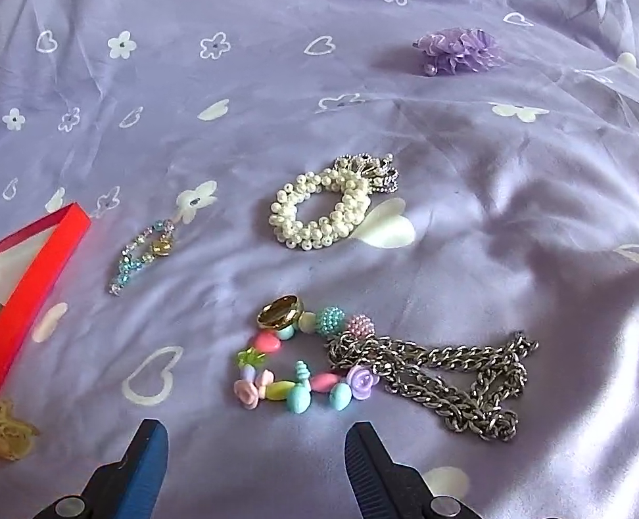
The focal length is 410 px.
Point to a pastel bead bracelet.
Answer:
[297,376]

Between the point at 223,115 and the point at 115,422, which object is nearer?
the point at 115,422

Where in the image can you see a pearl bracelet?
[323, 215]

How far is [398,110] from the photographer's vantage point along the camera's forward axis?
28.5 centimetres

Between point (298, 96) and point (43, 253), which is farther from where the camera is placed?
point (298, 96)

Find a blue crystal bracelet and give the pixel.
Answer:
(142, 255)

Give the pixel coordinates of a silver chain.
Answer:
(448, 380)

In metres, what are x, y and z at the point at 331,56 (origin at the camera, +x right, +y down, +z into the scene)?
(0.021, -0.222, 0.403)

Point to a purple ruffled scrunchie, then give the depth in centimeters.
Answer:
(458, 51), 30.7 centimeters

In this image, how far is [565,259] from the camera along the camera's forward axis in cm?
15.9

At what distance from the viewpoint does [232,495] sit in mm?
123

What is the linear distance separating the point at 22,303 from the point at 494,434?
326 millimetres

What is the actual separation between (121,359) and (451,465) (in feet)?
0.58

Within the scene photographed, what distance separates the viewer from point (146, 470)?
84 mm

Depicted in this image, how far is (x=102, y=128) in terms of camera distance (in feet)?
1.57

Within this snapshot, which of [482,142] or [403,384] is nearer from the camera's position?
[403,384]

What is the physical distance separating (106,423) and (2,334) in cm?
15.2

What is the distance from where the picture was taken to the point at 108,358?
204mm

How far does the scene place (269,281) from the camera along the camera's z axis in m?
0.21

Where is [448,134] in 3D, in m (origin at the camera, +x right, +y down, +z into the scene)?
(0.085, -0.082, 0.247)

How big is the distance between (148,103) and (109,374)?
1.287 ft

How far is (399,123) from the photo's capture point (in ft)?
0.90
